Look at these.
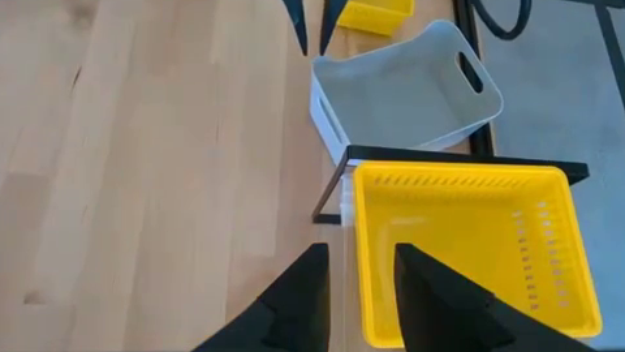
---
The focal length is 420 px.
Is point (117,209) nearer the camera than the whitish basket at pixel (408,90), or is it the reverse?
Looks like point (117,209).
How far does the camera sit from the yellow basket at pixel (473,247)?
31.6 centimetres from the camera.
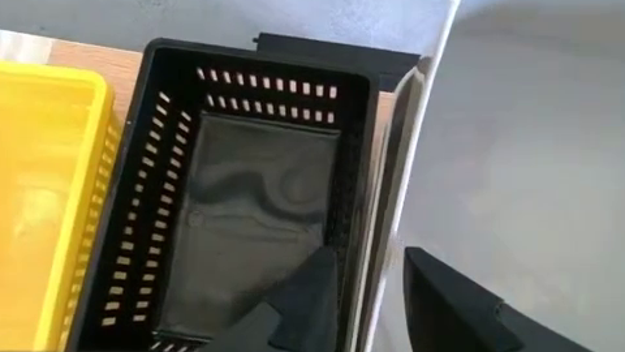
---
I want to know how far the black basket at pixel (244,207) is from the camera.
The depth is 24.5 centimetres.
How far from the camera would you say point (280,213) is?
It's roughly 24.2 centimetres from the lens.
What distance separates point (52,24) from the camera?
That's 125.6 centimetres.
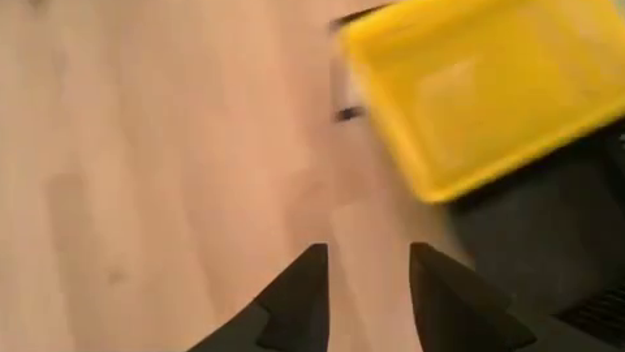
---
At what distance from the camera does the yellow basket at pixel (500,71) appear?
29.3 centimetres from the camera.
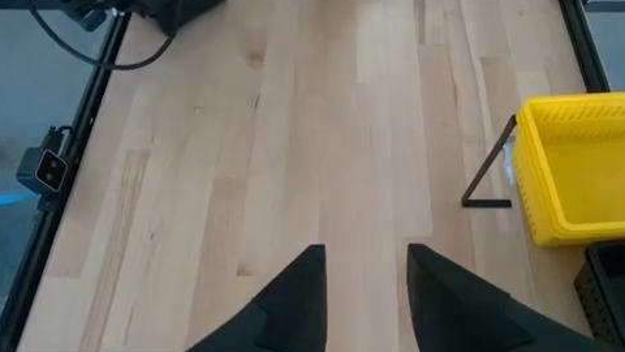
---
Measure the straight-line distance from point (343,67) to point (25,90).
About 164.5 centimetres, straight-line.
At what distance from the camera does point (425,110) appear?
60.5 centimetres from the camera.
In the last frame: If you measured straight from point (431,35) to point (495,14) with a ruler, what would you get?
It comes to 12.0 centimetres.
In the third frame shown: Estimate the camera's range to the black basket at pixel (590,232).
Looks like 27.5 centimetres.
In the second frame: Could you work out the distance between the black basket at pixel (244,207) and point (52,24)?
Around 131.7 centimetres.
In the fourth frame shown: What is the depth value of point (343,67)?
65.0 centimetres, roughly.
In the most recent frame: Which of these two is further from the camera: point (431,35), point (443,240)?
The more distant is point (431,35).
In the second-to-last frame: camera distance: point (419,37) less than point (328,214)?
yes
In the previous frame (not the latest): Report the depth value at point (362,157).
It's about 44.9 centimetres away.
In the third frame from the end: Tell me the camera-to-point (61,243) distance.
Estimated at 18.2 centimetres.
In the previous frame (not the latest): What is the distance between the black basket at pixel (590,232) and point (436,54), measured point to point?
Just about 16.1 centimetres.
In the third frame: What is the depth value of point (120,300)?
Approximately 43.2 centimetres.
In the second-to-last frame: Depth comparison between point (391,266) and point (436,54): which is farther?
Point (391,266) is deeper.
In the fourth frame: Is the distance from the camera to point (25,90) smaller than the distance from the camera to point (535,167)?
no
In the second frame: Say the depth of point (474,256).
Its depth is about 18.9 centimetres.
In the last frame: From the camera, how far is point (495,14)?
The depth is 69.2 centimetres.
